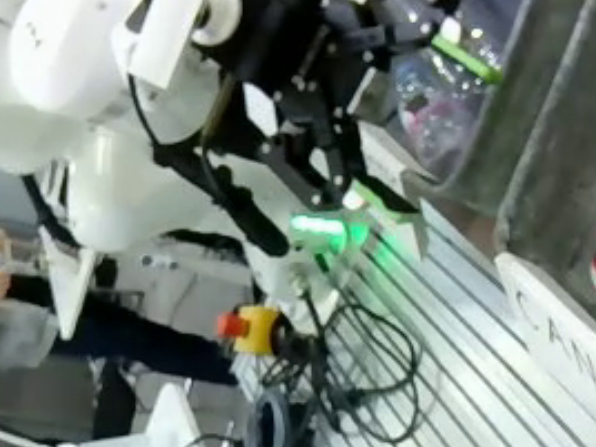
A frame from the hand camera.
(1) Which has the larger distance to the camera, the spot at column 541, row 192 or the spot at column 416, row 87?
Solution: The spot at column 416, row 87.
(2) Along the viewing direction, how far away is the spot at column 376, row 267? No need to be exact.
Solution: About 107 centimeters.
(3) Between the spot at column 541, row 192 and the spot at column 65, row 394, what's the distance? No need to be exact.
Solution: About 392 centimeters.
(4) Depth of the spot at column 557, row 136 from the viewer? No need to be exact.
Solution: About 52 centimeters.
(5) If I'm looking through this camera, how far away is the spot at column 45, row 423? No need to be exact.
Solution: About 400 centimeters.
